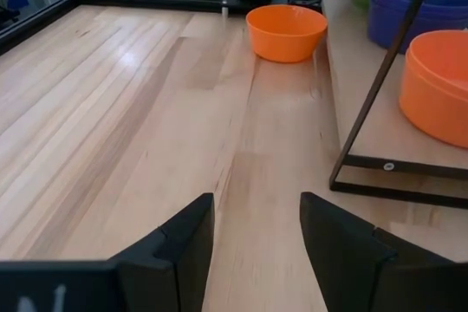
Question: Suppose a half-photo thumbnail must exclude the thin black bar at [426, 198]. Which half, left or right, should it show?
Answer: left

Question: The thin black bar never gets reached by a sideways scan starting at the image centre if the scan goes which way, right or left?
Answer: left

